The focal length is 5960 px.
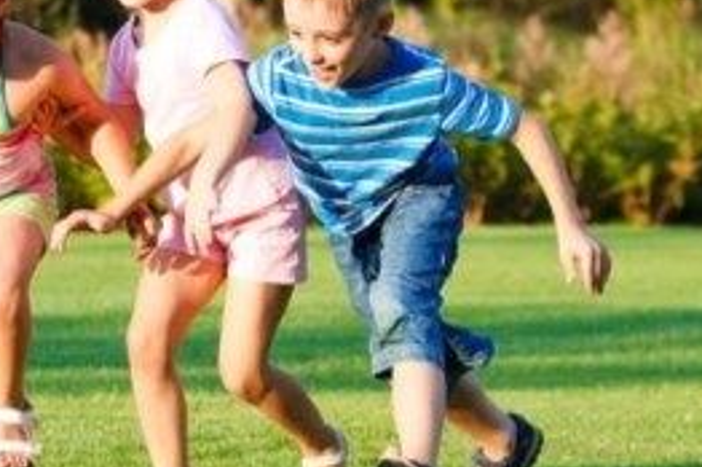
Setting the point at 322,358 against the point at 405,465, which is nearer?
the point at 405,465

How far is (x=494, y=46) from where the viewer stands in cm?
5312

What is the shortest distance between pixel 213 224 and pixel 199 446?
124 inches

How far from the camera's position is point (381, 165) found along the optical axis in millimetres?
15503

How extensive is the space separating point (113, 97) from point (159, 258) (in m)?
0.52

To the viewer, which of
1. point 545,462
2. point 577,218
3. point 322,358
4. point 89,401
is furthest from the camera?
point 322,358

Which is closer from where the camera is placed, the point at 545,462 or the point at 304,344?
the point at 545,462

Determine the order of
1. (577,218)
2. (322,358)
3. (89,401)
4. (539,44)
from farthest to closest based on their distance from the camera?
(539,44) → (322,358) → (89,401) → (577,218)

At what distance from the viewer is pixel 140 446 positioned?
18.4 m

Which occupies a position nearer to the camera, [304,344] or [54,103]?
[54,103]

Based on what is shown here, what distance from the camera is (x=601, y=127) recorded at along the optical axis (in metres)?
50.4

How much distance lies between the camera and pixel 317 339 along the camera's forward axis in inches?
1102

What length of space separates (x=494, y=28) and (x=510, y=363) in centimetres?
3131

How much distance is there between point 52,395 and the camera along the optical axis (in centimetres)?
2208

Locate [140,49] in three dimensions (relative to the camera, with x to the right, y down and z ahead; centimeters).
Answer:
(-56, -49, 1581)

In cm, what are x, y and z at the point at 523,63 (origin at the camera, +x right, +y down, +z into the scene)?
(152, -150, 5261)

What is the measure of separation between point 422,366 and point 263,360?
566 millimetres

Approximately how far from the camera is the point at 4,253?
15457 mm

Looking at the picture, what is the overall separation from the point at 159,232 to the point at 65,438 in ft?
10.00

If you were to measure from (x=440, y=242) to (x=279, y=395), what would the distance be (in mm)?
636

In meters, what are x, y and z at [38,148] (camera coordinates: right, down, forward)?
(-0.82, -0.22, 15.67)

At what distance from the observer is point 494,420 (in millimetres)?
16333

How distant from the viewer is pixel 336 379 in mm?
24208
